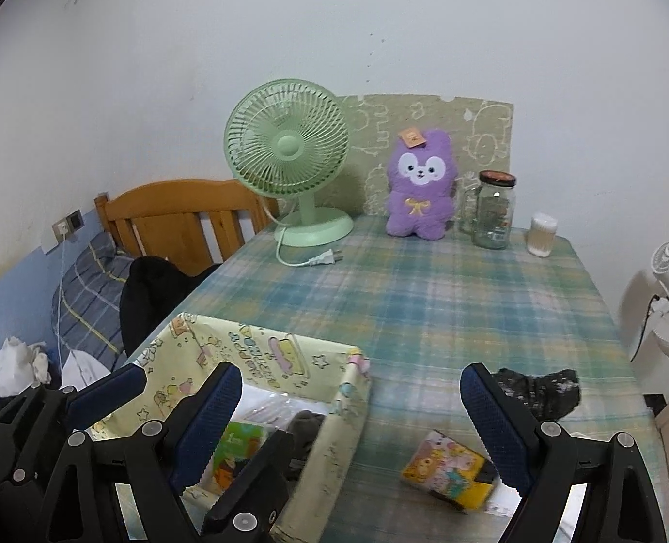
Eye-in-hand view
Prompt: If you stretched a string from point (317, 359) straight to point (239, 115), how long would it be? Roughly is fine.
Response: 40 cm.

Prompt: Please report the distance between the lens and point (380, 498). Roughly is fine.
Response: 19 cm.

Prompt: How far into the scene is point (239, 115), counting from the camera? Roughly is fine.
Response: 42 cm.

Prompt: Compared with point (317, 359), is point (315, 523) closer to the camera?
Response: Yes.

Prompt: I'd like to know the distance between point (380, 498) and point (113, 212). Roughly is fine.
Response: 134 cm.

